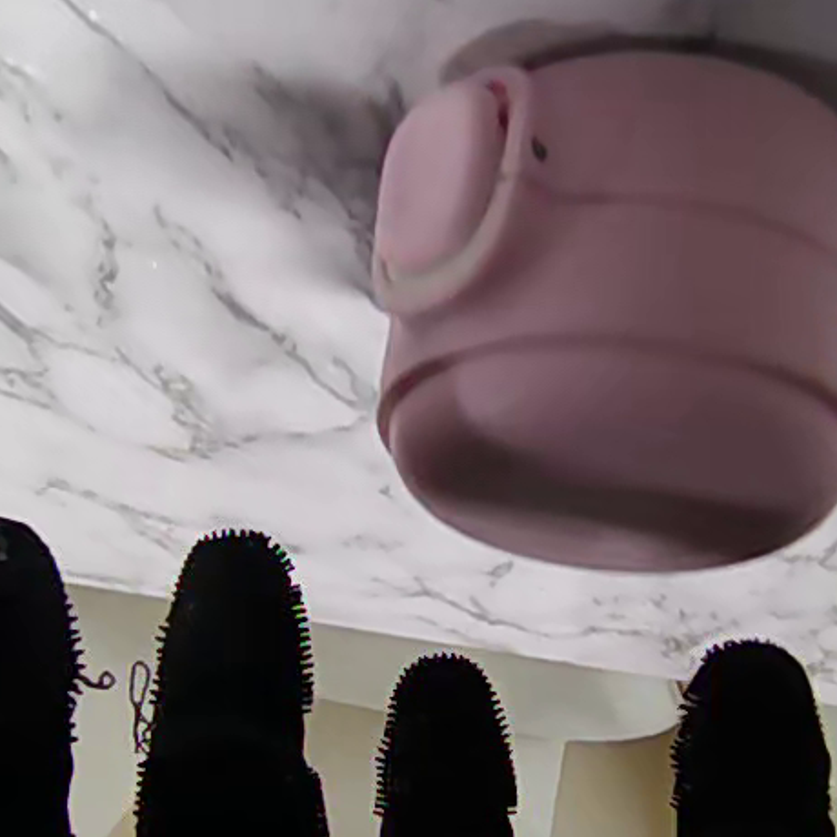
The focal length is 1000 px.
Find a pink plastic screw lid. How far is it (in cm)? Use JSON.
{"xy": [630, 195], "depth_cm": 10.8}
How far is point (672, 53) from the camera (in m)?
0.12
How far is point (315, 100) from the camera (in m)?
0.13
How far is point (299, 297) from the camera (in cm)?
17.9
